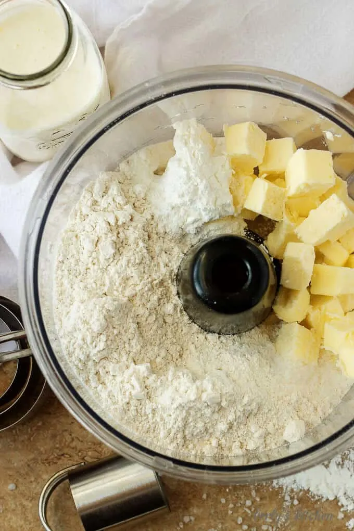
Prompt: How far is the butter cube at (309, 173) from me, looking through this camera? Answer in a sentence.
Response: The distance between the lens and the butter cube at (309, 173) is 0.410 m.

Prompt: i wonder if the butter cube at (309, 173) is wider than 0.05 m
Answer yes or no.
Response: no

